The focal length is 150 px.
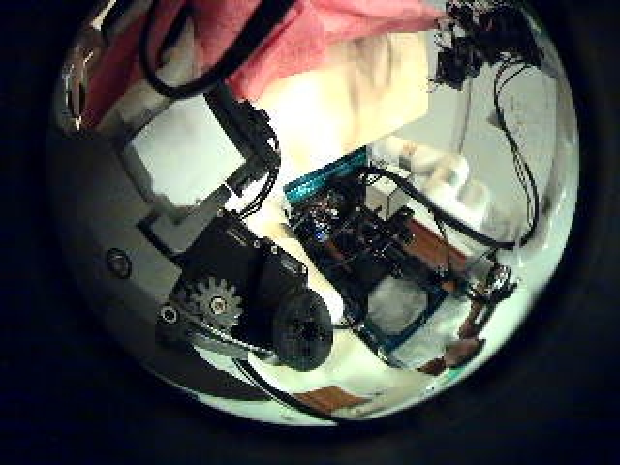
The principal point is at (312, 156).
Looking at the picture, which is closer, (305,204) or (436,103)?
(305,204)

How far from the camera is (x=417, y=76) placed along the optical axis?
0.458m

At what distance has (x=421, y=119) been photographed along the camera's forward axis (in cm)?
100.0

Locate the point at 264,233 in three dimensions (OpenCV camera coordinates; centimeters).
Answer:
(-8.9, 14.3, 24.7)

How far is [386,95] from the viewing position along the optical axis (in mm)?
405

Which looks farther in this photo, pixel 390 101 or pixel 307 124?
pixel 390 101

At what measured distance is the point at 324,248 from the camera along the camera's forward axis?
0.703 m

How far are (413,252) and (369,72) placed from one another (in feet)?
4.931

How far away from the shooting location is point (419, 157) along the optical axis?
363 mm

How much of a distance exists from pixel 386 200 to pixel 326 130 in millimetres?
1086

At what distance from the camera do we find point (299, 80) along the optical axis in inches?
10.61

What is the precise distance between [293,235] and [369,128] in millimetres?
348

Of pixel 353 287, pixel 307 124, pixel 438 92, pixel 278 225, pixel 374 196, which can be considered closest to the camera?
pixel 278 225

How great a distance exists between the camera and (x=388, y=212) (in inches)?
47.75

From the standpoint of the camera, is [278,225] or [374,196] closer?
[278,225]

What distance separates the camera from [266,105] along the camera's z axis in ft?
0.848

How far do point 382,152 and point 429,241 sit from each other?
4.377 ft

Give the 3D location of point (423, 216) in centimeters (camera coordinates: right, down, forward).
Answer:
(118.0, 63.0, 125.3)

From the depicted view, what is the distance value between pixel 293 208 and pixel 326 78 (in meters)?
0.378

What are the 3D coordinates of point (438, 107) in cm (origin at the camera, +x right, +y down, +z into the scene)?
(93.3, -36.5, 82.9)

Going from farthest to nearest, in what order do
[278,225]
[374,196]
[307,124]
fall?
[374,196], [307,124], [278,225]

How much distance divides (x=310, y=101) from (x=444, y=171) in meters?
0.369

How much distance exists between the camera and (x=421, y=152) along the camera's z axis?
365 mm
